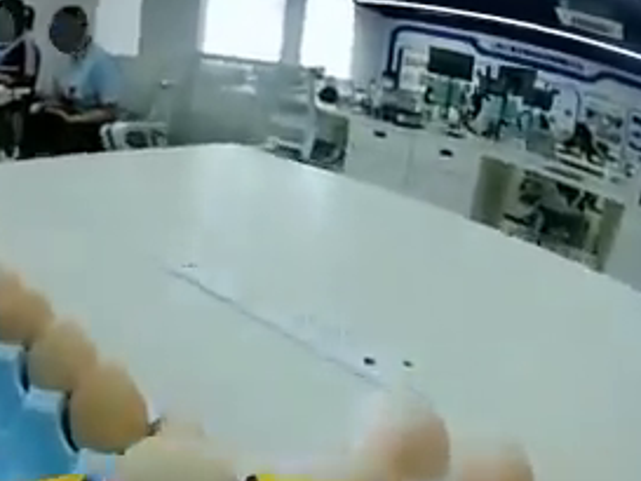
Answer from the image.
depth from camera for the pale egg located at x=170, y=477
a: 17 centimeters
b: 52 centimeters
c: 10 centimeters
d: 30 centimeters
c

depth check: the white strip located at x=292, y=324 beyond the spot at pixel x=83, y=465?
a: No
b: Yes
b

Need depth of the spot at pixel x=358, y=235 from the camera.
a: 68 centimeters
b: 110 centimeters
a

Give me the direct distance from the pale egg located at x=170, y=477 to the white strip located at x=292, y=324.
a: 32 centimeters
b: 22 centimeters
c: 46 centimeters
a

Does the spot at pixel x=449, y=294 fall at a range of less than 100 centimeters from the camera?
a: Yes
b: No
a

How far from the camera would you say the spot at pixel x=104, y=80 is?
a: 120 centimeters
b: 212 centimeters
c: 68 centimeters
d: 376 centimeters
b

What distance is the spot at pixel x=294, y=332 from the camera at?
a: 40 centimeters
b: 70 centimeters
a

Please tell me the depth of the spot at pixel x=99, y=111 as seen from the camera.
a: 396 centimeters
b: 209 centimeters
b

